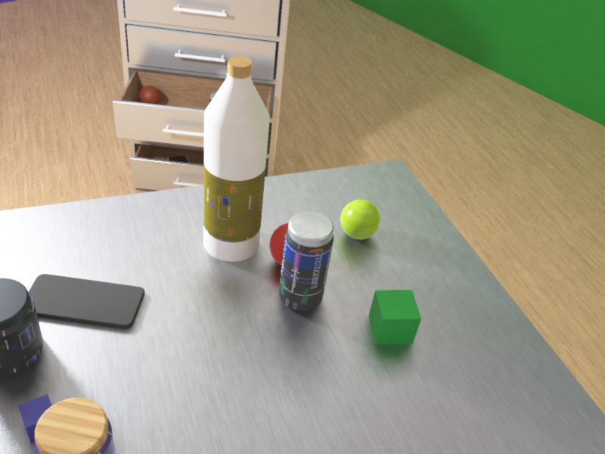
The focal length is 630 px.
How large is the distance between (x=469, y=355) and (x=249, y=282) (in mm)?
332

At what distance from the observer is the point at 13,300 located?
748 mm

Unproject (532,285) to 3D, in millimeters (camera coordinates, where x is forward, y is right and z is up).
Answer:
(2184, 793, -203)

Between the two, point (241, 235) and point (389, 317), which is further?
point (241, 235)

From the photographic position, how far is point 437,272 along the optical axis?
3.293 feet

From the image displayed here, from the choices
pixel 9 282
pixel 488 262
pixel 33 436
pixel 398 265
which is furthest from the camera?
pixel 488 262

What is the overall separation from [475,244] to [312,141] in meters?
0.84

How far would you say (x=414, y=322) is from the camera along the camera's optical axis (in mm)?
855

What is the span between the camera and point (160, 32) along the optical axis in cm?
201.8

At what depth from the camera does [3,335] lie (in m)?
0.73

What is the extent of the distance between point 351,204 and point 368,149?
1.75m

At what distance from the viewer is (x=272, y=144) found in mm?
2288

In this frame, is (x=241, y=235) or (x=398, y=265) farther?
(x=398, y=265)

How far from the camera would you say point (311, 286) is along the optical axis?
0.87m

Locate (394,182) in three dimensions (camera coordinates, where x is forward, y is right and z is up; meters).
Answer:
(1.175, 0.171, 0.082)

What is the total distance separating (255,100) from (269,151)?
58.69 inches

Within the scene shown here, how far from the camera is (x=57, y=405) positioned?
627mm
